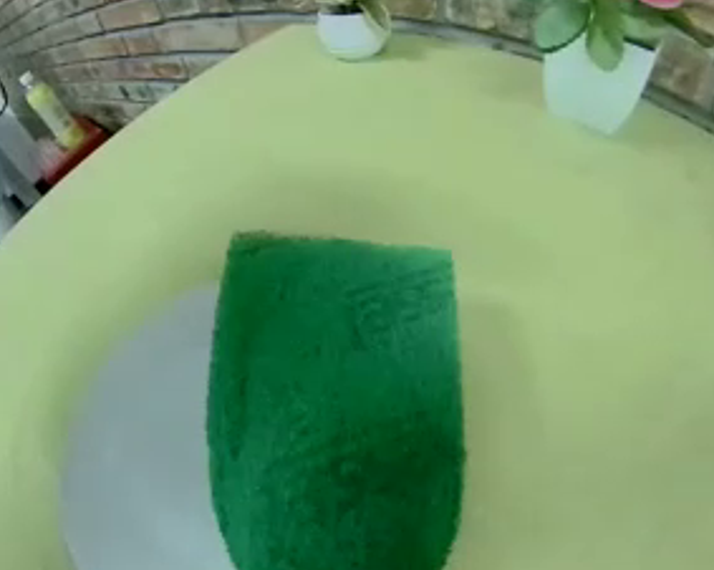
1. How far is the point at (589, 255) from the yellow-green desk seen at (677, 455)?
10.5 cm.
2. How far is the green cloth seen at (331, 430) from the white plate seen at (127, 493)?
12.4 cm.
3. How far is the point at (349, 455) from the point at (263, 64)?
41.8 cm.
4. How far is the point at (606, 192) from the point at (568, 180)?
2.4 cm.
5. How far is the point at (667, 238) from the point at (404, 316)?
20.6 cm.
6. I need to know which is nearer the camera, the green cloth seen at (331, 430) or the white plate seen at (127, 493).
The green cloth.
